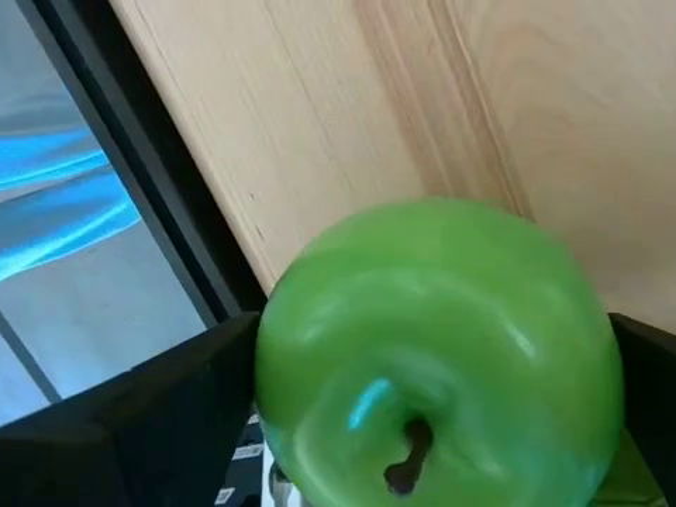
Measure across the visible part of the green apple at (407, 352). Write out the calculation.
True size ≈ 6.6 cm
Edge pixels: (257, 352), (618, 352)
Size in the image = 618 - 257 = 361 px
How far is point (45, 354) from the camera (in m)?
1.281
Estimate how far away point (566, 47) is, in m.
0.095
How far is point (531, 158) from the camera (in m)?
0.105
